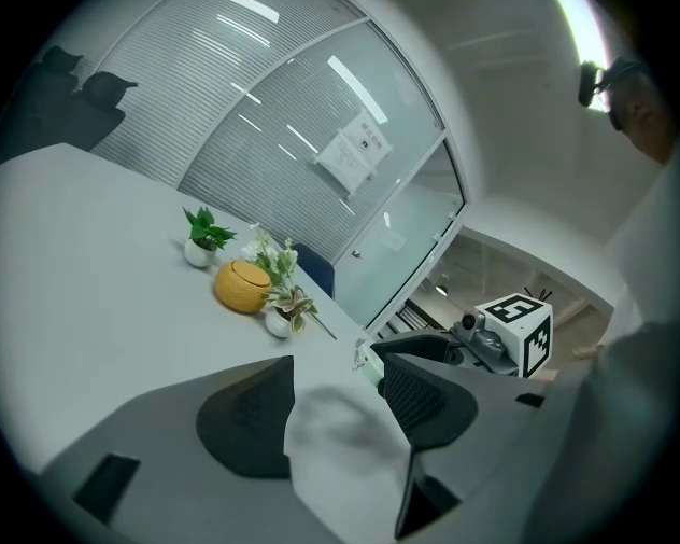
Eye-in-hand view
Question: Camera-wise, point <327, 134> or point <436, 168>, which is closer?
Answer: The nearer one is point <327, 134>.

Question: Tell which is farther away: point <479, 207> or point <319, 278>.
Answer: Point <479, 207> is further away.

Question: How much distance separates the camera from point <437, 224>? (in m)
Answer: The depth is 1.75 metres.

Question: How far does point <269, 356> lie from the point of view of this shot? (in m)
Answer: Approximately 0.21 metres.

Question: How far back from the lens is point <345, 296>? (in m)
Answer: I'd estimate 2.09 metres.

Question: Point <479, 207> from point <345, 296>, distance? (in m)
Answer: Straight line: 2.16 metres.

